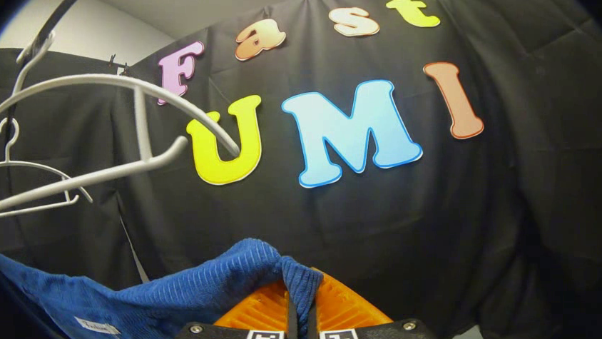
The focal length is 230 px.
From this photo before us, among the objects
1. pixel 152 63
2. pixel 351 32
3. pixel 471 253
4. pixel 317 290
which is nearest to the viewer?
pixel 317 290

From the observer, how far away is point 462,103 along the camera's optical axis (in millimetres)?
576

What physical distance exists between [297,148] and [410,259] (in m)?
0.503

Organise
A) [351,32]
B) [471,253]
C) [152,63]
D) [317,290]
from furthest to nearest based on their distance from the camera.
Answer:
[152,63], [351,32], [471,253], [317,290]

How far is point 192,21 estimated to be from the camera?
1.798m

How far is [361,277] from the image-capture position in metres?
0.574

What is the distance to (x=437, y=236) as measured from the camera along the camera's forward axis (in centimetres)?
56.5

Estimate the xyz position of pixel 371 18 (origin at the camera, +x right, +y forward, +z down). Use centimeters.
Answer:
(28.6, 69.8, -68.5)

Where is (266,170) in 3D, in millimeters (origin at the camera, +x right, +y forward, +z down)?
(-102, 670, 5)

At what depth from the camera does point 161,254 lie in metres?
0.707

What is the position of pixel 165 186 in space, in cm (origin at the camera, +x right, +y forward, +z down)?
(-49.3, 72.6, 7.3)

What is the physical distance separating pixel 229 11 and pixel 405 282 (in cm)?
287.0

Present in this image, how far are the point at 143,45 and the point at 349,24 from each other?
86.54 inches

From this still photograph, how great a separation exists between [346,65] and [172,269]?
3.411 ft

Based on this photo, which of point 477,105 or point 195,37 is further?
point 195,37

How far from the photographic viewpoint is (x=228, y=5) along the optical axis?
67.72 inches

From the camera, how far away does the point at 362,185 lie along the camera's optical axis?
23.85 inches

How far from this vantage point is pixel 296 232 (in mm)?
623

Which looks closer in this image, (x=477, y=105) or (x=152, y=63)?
(x=477, y=105)

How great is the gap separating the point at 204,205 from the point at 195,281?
64.1cm

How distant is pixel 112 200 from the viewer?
725 millimetres

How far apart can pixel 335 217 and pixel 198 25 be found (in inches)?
106.35

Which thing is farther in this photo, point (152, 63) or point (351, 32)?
point (152, 63)
